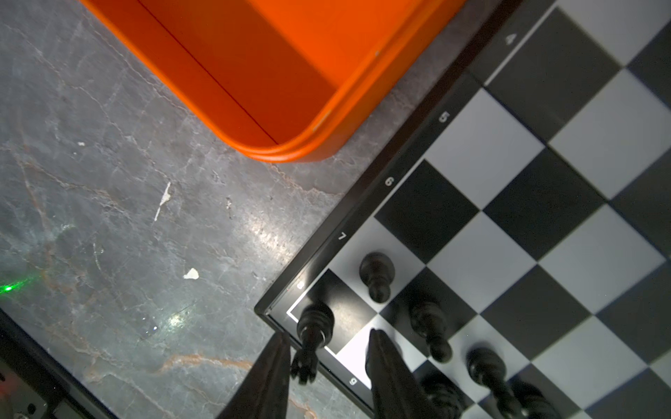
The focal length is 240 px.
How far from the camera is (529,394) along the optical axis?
0.355 feet

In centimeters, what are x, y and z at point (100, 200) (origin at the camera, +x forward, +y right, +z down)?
(14.5, -14.1, -0.4)

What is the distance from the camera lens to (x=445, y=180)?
98 millimetres

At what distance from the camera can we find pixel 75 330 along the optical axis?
0.167 metres

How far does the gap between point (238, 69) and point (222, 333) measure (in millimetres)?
144

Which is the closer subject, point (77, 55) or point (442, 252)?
point (442, 252)

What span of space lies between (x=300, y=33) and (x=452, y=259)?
0.118 metres

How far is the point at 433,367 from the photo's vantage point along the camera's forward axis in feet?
0.371

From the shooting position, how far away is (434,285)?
10.6 centimetres

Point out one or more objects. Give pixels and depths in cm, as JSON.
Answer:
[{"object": "board", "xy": [482, 145], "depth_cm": 9.4}, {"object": "black rook", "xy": [315, 323], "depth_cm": 10.9}]

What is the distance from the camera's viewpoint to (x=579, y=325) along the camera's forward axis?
10.0cm

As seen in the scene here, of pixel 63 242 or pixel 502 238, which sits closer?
pixel 502 238

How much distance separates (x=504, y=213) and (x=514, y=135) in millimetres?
29

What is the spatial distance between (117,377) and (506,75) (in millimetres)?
284

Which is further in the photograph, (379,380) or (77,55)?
(77,55)

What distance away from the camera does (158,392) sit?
0.544 ft

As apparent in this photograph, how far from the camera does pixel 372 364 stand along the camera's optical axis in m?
0.093

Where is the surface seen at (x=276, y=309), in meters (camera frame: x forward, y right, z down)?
(0.120, -0.026, 0.049)
